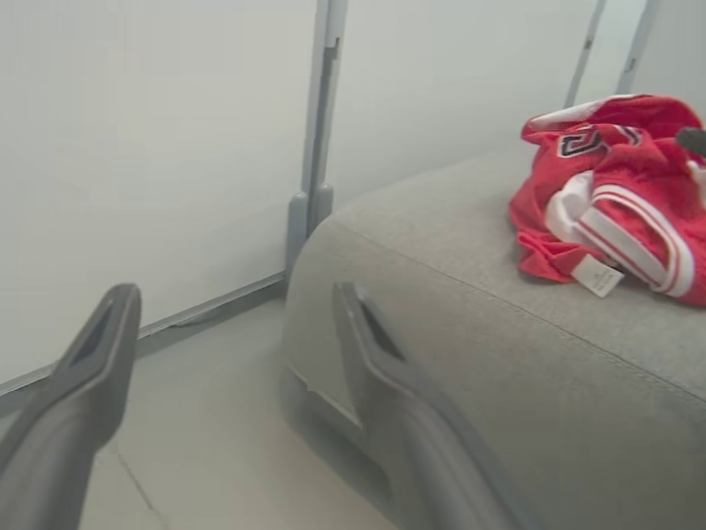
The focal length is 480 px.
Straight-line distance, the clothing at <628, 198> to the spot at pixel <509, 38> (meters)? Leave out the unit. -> 0.930
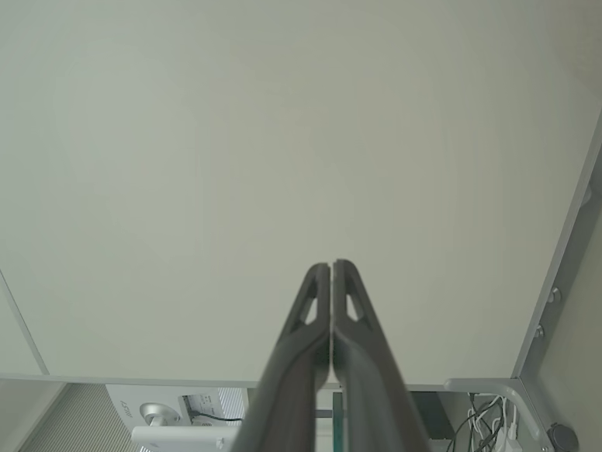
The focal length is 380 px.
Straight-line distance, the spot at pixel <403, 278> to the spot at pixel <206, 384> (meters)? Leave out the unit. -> 0.560
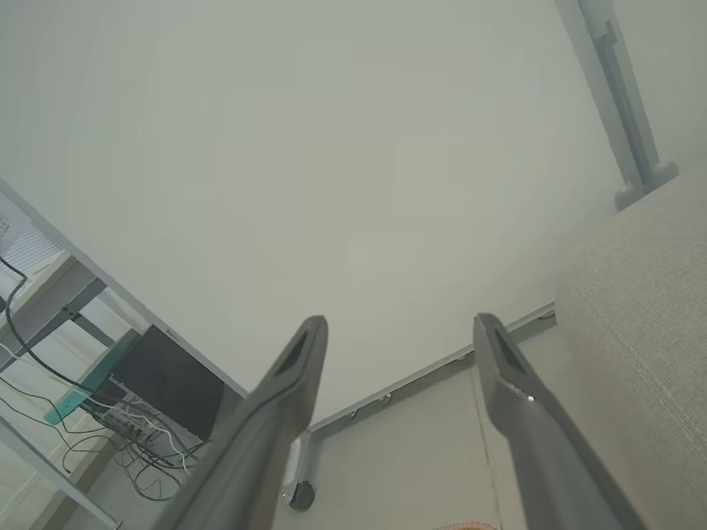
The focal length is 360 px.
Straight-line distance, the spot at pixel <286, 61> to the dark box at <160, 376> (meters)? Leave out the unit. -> 1.460
